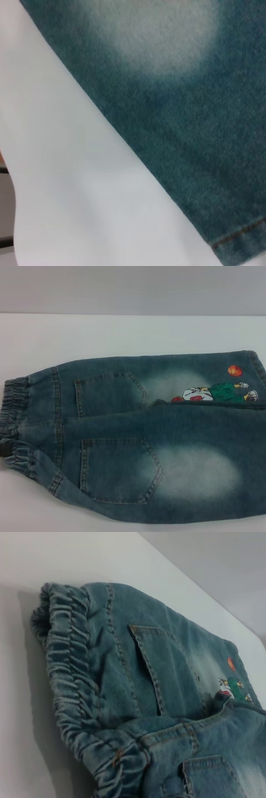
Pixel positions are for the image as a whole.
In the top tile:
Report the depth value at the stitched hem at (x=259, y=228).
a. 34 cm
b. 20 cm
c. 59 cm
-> b
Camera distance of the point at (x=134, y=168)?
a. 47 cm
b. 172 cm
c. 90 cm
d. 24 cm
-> d
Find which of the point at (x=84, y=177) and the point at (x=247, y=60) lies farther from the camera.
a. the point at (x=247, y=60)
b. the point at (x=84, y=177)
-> b
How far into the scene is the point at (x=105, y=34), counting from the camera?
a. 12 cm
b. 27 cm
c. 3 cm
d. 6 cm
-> b
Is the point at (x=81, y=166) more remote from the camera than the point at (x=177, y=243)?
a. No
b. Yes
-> b
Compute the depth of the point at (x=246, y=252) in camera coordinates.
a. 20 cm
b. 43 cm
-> a
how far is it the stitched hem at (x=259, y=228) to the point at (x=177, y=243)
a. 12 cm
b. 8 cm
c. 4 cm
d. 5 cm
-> d
